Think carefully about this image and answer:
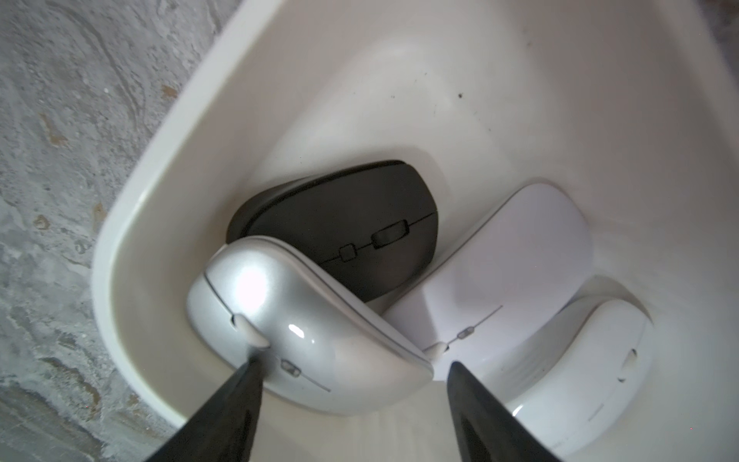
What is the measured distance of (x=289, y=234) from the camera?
102mm

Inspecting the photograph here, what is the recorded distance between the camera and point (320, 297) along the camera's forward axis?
85 millimetres

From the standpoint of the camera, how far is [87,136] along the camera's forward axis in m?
0.12

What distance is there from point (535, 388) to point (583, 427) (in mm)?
28

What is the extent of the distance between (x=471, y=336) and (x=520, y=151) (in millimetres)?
85

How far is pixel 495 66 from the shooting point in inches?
4.35

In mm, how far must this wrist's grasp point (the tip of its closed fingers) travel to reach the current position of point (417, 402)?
93

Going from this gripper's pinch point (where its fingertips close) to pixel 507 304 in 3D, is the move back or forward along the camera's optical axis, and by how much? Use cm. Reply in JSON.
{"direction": "forward", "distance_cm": 2.5}

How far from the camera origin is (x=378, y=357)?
0.300 ft

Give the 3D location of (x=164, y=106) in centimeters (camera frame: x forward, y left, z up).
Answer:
(11.9, 8.8, 5.2)

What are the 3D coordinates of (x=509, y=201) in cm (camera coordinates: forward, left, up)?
(11.6, -7.0, 1.1)

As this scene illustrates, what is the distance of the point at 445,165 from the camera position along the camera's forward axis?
0.12 meters

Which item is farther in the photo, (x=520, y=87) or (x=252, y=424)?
(x=520, y=87)

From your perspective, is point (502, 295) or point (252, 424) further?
point (502, 295)

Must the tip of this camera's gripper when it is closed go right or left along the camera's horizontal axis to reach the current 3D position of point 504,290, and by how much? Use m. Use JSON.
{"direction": "right", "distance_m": 0.068}

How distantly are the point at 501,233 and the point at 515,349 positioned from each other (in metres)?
0.08

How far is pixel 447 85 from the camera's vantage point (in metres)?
0.11

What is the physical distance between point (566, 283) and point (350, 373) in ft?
0.36

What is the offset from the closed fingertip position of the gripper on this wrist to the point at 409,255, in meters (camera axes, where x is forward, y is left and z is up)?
(0.018, -0.023, 0.040)

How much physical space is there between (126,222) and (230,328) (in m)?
0.04

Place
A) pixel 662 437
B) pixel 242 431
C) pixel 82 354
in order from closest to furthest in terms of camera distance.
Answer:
pixel 242 431
pixel 662 437
pixel 82 354

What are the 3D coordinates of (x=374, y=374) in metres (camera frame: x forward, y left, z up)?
(0.093, -0.007, -0.049)

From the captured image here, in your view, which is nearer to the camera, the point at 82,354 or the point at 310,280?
the point at 310,280

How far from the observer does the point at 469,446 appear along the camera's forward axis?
8.0 cm

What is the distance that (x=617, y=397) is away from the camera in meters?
0.13

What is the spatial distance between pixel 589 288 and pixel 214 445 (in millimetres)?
185

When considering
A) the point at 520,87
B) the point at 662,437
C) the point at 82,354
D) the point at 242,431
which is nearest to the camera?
the point at 242,431
